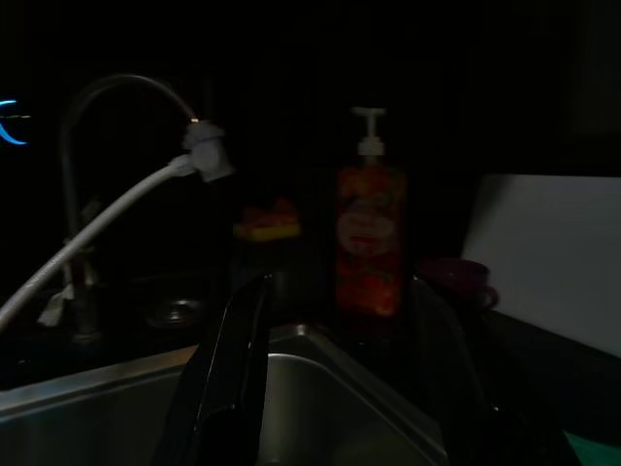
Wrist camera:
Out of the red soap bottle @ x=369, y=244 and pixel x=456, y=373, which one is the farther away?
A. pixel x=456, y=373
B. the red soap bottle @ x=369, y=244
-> B. the red soap bottle @ x=369, y=244
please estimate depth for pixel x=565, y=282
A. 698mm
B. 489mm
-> B. 489mm
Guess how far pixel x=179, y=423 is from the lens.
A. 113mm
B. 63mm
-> B. 63mm
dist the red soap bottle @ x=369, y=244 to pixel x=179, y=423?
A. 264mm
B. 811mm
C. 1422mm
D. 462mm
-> D. 462mm
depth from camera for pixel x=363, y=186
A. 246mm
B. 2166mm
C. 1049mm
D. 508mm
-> D. 508mm
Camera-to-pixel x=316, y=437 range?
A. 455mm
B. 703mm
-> A. 455mm
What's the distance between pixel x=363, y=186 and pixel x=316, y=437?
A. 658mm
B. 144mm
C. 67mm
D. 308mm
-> D. 308mm
